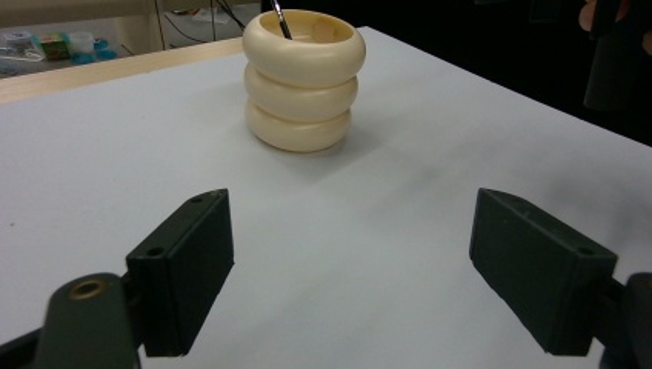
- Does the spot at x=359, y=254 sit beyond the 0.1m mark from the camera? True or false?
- True
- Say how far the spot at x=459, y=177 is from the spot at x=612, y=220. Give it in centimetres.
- About 14.4cm
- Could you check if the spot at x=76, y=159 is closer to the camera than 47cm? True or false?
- True
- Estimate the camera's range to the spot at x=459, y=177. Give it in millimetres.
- About 321mm
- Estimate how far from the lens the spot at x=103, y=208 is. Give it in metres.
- About 0.234m
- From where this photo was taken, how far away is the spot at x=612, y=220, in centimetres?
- About 30.7cm
